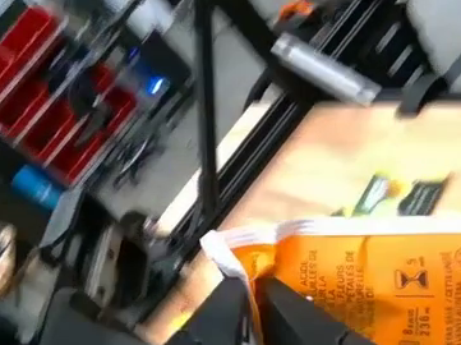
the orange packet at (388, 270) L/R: Right.
